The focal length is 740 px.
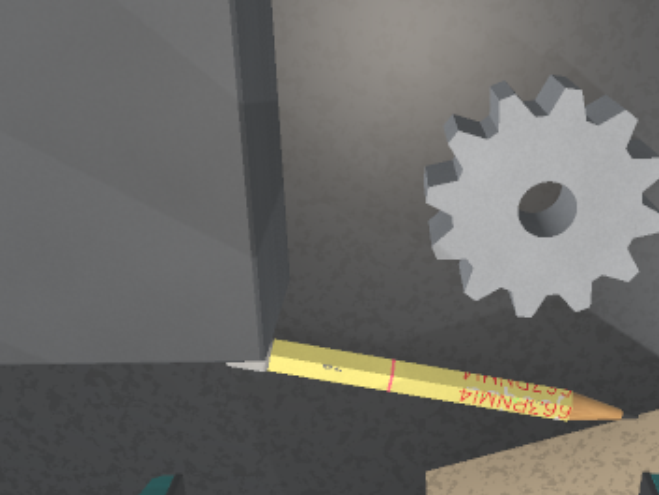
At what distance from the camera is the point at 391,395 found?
0.658 feet

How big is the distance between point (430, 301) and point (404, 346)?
1.5cm

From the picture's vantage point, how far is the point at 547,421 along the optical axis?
20.0 cm

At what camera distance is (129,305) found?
14.9 cm

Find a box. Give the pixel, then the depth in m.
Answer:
(53, 135), 0.137 m

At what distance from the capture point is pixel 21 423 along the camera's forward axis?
8.37 inches

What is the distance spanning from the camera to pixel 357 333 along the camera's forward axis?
0.636 feet

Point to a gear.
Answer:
(560, 230)

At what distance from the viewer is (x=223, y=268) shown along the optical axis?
0.14m

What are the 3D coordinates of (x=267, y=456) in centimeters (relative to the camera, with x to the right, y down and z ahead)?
(-1.7, 5.9, 21.2)

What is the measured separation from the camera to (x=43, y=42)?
130mm

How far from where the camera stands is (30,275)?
14.8 cm

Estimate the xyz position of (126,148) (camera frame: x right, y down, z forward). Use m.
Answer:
(-0.036, -0.018, 0.137)

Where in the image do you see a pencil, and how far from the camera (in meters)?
(432, 381), 0.188 meters
